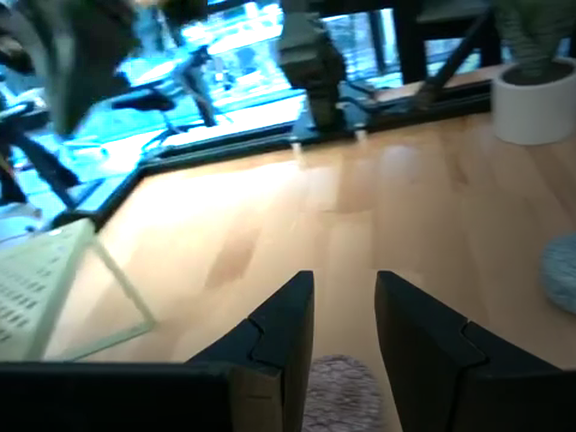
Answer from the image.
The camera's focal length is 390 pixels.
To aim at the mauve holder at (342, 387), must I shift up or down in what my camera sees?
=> down
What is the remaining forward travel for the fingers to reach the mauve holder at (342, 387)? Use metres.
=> 0.113 m
